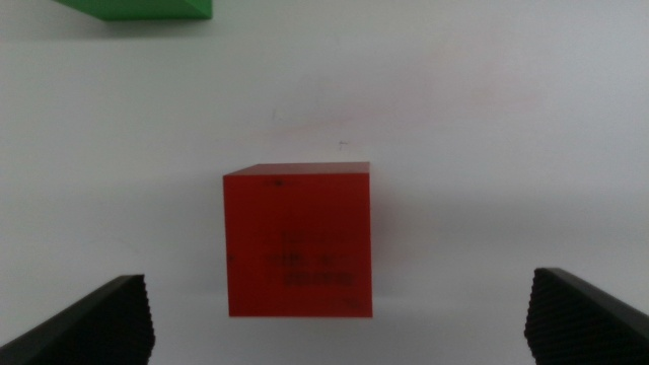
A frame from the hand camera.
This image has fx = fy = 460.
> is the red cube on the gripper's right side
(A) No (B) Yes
(A) No
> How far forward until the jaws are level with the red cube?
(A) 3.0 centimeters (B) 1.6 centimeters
(A) 3.0 centimeters
